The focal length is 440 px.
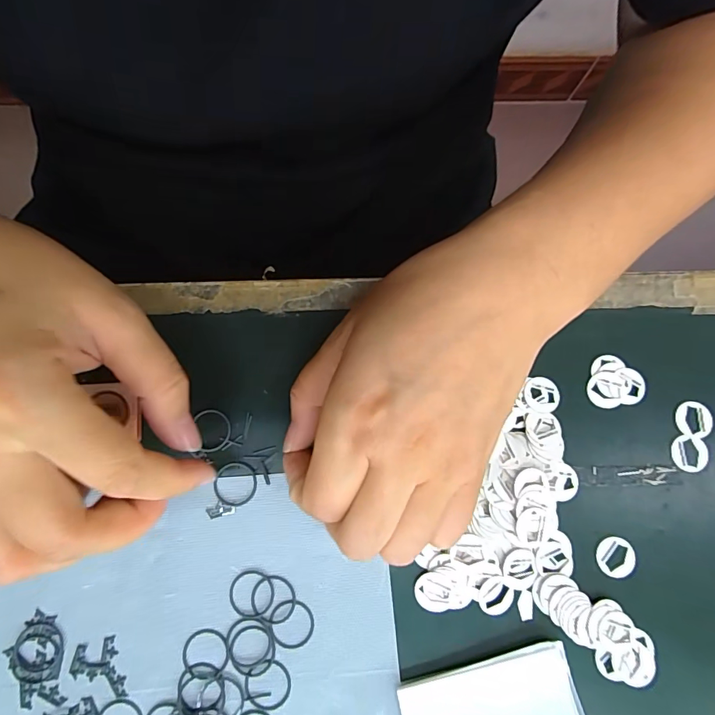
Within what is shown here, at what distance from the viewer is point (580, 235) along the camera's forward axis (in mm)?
171

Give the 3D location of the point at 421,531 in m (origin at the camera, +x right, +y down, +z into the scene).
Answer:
(0.024, 0.067, 0.167)

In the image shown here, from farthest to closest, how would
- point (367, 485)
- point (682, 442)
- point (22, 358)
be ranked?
point (682, 442) → point (367, 485) → point (22, 358)

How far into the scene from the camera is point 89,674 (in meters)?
0.181

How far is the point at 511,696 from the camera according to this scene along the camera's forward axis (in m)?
0.195

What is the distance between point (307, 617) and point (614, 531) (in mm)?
152

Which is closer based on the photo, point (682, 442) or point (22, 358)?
point (22, 358)

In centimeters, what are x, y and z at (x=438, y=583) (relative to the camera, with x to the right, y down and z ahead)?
(3.6, 10.5, 20.2)

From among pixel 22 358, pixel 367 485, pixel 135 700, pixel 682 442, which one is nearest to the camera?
pixel 22 358

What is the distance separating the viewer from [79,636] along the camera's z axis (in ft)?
0.602

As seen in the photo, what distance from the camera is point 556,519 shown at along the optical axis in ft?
0.699

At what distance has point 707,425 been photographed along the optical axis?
0.232 meters

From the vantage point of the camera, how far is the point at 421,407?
15.3 cm

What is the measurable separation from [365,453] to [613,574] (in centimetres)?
15.0

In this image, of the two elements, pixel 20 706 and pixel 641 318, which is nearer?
pixel 20 706

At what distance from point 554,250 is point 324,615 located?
7.18 inches

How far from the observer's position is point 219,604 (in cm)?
19.2

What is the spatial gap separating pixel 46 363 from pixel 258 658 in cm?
15.8

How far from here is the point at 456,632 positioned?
7.98 inches

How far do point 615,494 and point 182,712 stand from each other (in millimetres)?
225

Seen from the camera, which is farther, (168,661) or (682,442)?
(682,442)

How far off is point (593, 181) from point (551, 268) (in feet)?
0.118

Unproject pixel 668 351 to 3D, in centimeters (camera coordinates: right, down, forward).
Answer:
(15.8, -0.2, 24.0)
